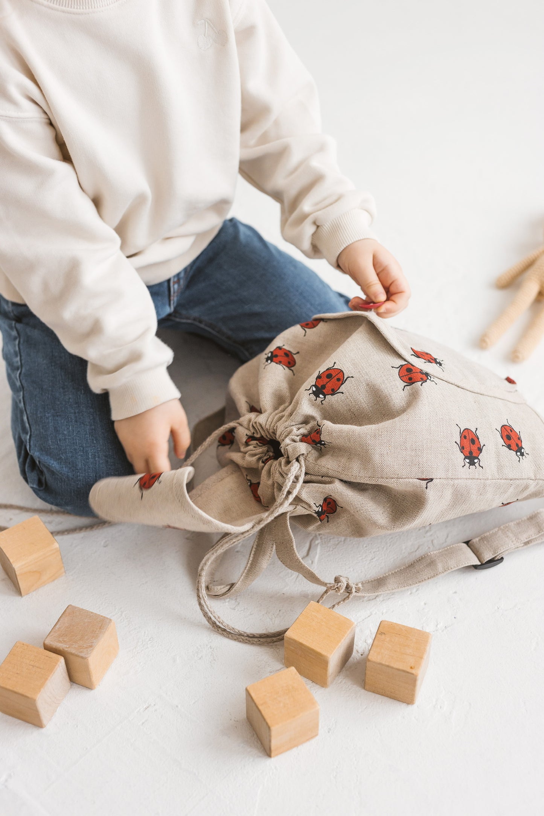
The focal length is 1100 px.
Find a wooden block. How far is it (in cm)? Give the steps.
Location: (282, 711)
Edge pixels: (274, 674), (290, 749)
Size in pixels = sqrt((290 - 274)^2 + (749 - 674)^2) = 77 px
True size: about 5.8 cm
Distance = focal length * true size / size in pixels = 1100 * 5.8 / 77 = 82.9 cm
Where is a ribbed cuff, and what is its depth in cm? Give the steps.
Location: (142, 393)
Edge pixels: (110, 407), (171, 380)
Size in pixels = sqrt((171 - 110)^2 + (407 - 380)^2) = 67 px
True size: about 6.0 cm
Distance = focal length * true size / size in pixels = 1100 * 6.0 / 67 = 98.5 cm
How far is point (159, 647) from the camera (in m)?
0.91
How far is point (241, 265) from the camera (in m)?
1.15
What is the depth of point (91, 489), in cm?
99.1
